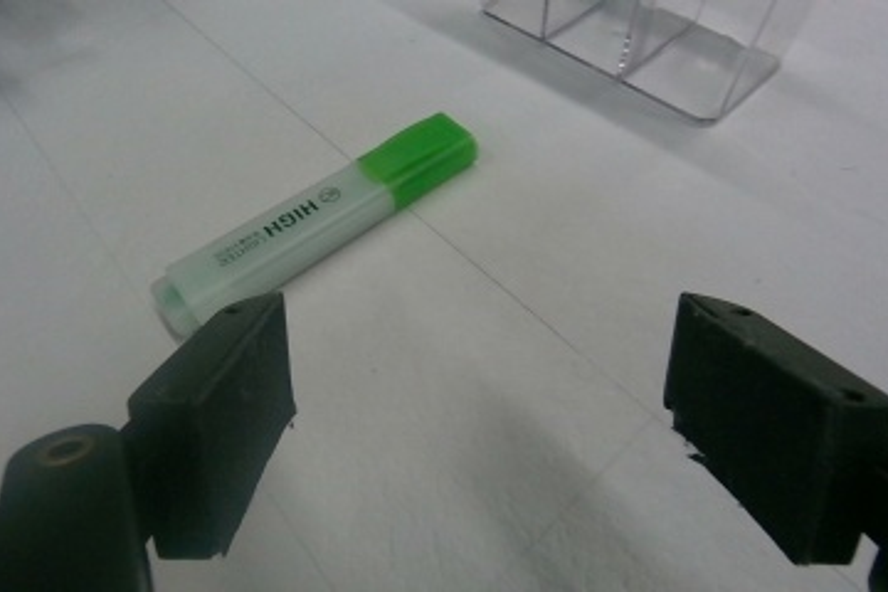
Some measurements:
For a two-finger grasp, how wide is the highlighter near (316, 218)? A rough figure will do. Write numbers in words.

Two centimetres

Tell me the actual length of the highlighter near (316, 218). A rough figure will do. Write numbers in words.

Twelve centimetres

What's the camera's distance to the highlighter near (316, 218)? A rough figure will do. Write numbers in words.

Eighteen centimetres

